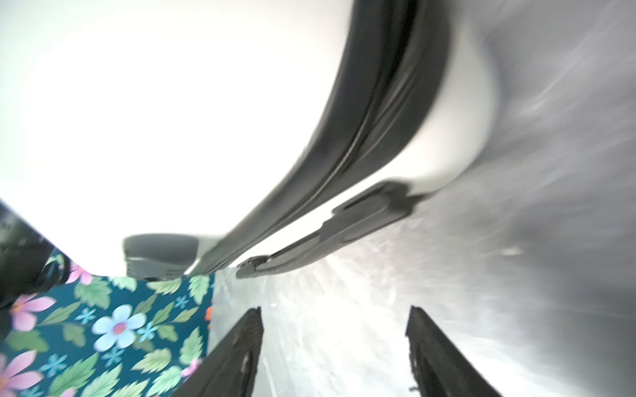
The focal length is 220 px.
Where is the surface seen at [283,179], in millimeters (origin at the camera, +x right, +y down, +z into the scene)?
(-19, -4, 89)

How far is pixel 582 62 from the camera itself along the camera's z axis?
115mm

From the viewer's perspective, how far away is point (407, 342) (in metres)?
0.165

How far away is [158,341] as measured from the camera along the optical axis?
57.5 cm

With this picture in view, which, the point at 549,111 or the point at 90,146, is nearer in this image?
the point at 90,146

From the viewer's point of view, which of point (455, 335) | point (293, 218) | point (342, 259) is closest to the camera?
point (293, 218)

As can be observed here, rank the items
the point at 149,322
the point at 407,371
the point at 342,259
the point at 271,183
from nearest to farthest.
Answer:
the point at 271,183
the point at 407,371
the point at 342,259
the point at 149,322

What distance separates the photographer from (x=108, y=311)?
532 mm

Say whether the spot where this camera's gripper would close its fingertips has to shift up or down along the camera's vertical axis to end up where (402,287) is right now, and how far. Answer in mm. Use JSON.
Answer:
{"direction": "down", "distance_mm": 20}

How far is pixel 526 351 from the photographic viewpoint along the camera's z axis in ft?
0.381

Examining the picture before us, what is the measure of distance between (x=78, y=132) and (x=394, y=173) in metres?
0.108

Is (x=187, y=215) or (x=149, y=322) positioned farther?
(x=149, y=322)

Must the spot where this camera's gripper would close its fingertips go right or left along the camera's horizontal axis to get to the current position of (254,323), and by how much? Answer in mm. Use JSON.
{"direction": "left", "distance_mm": 29}

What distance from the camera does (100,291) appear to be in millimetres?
529

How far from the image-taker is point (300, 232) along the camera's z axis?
0.476 feet

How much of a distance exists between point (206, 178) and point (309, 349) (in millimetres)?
241

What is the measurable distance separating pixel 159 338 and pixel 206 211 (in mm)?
713

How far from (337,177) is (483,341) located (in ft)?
0.428

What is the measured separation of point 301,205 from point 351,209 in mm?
28

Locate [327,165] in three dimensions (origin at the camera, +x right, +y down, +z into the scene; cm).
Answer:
(-0.2, -0.9, 8.2)

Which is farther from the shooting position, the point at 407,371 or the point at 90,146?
the point at 407,371

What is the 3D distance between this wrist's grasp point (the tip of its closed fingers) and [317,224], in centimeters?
5.3

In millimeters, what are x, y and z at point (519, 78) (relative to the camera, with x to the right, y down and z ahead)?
(113, -64, 135)

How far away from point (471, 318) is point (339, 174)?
0.125 metres

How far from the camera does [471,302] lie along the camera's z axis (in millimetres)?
139

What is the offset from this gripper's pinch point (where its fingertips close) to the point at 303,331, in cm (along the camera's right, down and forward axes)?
(-3.4, 10.6, 17.0)

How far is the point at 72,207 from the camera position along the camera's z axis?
0.084 meters
